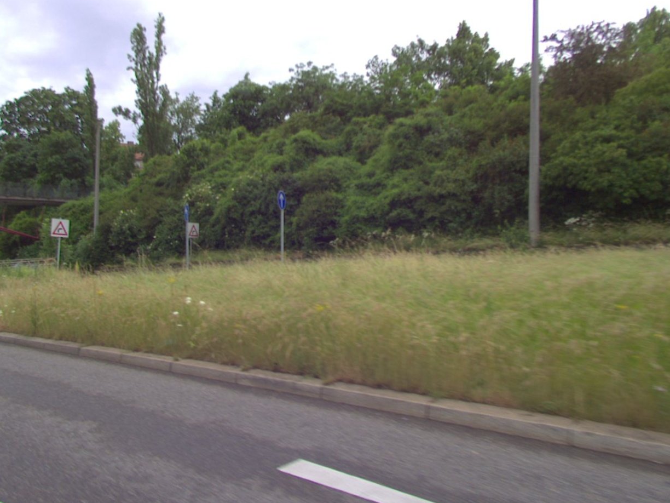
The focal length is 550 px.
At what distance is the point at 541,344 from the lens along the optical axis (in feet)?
18.3

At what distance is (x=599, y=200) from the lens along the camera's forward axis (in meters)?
20.5

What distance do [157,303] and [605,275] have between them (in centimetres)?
649

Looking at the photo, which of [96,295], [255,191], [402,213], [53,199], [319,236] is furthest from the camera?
[53,199]

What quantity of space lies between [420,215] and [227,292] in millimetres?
18814

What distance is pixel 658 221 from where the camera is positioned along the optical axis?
67.4 ft

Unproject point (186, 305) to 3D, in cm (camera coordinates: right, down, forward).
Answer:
(-208, 73, 746)

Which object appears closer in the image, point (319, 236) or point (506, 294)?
point (506, 294)

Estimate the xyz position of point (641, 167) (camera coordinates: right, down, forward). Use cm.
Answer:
(1038, -279, 1980)

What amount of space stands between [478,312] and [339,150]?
30.0 meters

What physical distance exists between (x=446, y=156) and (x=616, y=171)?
356 inches

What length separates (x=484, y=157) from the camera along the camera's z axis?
2480 centimetres

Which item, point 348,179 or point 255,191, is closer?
point 348,179

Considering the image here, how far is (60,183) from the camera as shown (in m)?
58.0

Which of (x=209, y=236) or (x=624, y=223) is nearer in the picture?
(x=624, y=223)

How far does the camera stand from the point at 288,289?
845 centimetres

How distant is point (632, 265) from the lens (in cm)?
762

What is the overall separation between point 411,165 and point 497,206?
6402mm

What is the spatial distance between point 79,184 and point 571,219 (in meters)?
53.2

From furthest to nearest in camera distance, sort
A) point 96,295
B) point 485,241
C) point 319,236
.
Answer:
point 319,236, point 485,241, point 96,295

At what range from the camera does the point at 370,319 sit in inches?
234

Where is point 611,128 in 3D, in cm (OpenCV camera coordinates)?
(1037, -453, 2181)

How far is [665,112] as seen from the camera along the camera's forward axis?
21.8 m
